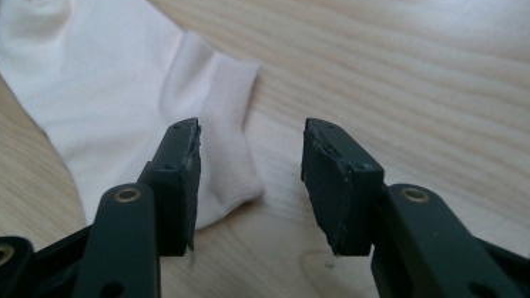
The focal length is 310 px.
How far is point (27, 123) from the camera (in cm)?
15.1
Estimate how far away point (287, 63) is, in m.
0.144
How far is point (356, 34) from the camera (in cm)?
14.5
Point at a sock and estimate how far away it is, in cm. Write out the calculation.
Location: (111, 74)
Endpoints: (45, 133), (203, 41)
Size in pixels = √((203 - 45)² + (133 - 41)²) = 183 px
Physical size ≈ 8.7 cm
Depth = focal length · physical size / size in pixels = 310 · 8.7 / 183 = 14.7 cm
